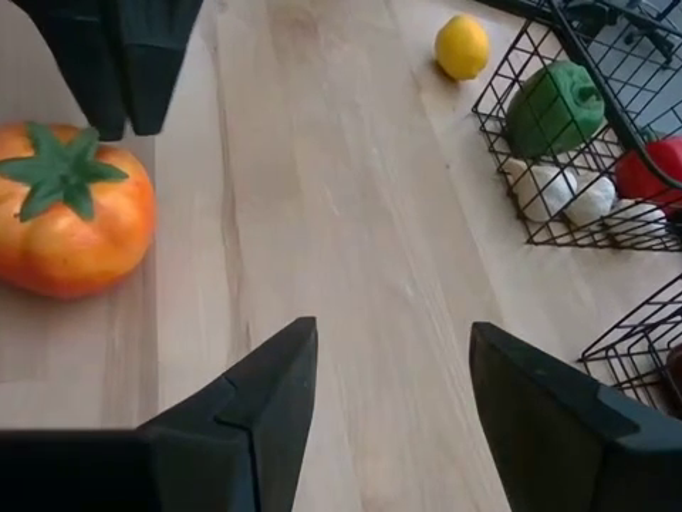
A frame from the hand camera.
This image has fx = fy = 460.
the whitish garlic bulb at pixel (590, 206) width: 3.2 cm.
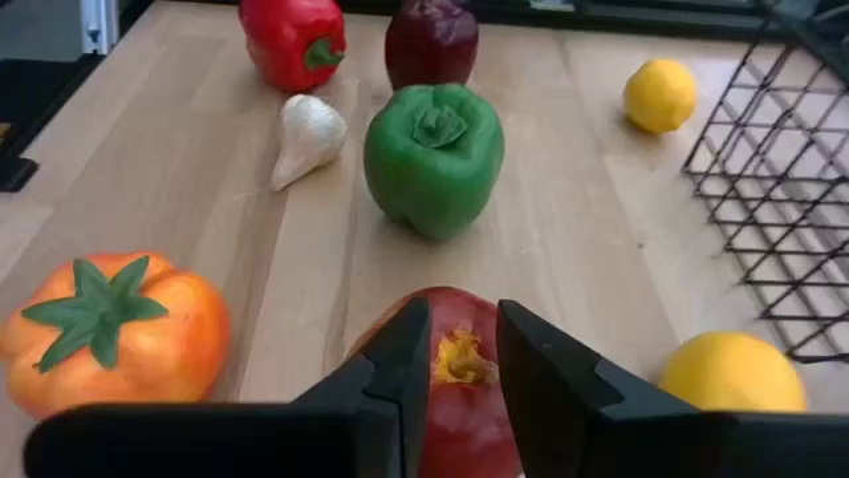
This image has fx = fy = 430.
the green pepper at pixel (434, 137) width: 7.3 cm.
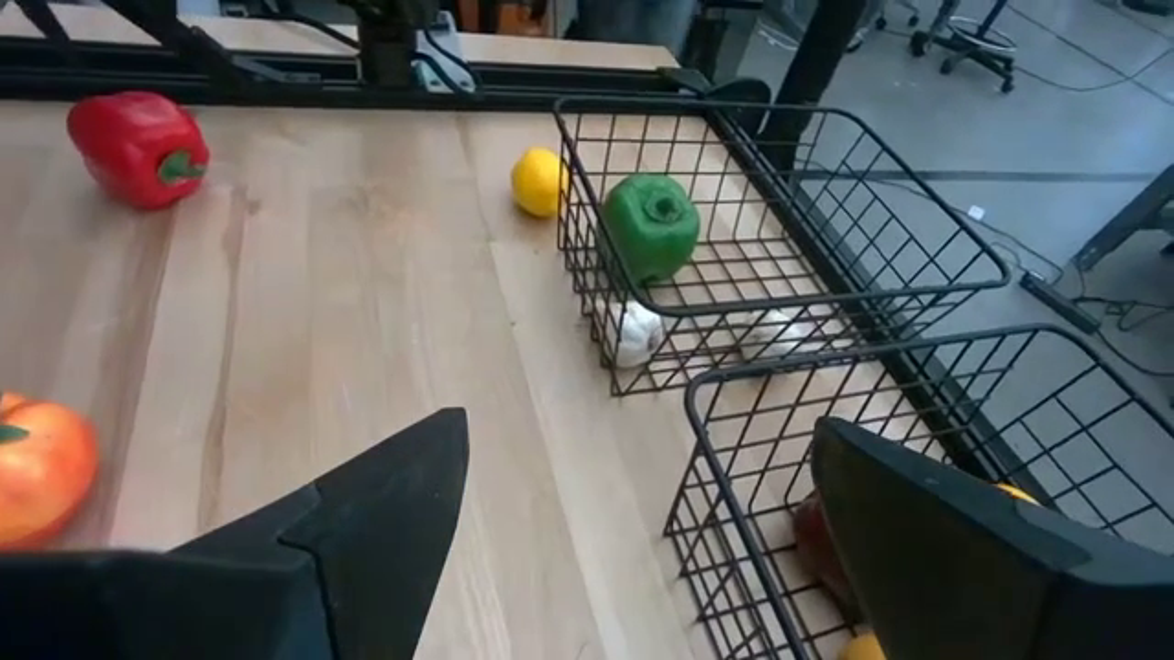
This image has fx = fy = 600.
the lemon at pixel (540, 176) width: 4.9 cm.
